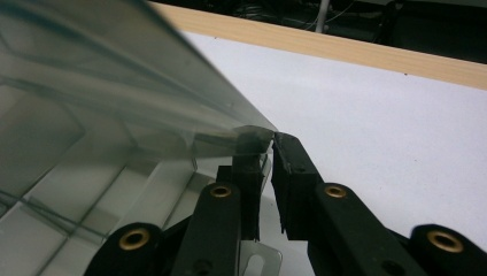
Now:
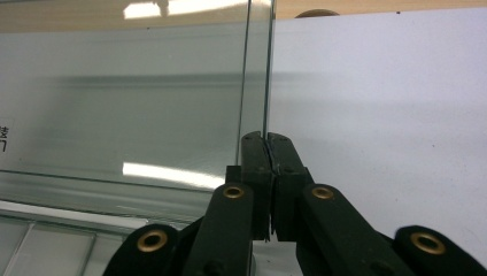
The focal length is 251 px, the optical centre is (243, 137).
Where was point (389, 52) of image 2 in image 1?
[395, 96]
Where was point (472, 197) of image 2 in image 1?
[437, 199]
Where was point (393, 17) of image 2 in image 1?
[399, 76]
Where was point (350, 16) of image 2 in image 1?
[370, 68]
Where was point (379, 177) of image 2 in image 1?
[370, 170]
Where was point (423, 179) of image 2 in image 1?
[403, 179]
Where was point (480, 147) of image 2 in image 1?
[449, 170]
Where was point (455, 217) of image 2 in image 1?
[422, 209]
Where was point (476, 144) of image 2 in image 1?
[446, 167]
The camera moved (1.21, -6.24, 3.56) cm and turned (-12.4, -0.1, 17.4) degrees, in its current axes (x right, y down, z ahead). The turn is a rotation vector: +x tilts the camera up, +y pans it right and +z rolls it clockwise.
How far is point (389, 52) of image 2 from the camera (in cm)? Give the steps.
Same point in image 1: (395, 96)
Lens distortion: small
Without the rotation = (395, 96) rotated by (12.4, 0.1, -17.4) degrees = (379, -11)
Disparity in y = -11 - 52 = -63 px
Pixels from centre = -11 - 137 = -148 px
Depth = (focal length × move down - pixels from centre × move ahead) / disparity = (251 × (-6.24) - (-148) × 3.56) / (-63) = (-1566.24 - (-526.88)) / (-63) = -1039.36 / (-63) = 16.5 cm
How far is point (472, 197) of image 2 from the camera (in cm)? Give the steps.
Same point in image 1: (437, 199)
Lens distortion: small
Without the rotation = (437, 199) rotated by (12.4, 0.1, -17.4) degrees = (438, 84)
Disparity in y = 84 - 197 = -113 px
Pixels from centre = 84 - 137 = -53 px
Depth = (focal length × move down - pixels from centre × move ahead) / disparity = (251 × (-6.24) - (-53) × 3.56) / (-113) = (-1566.24 - (-188.68)) / (-113) = -1377.56 / (-113) = 12.2 cm
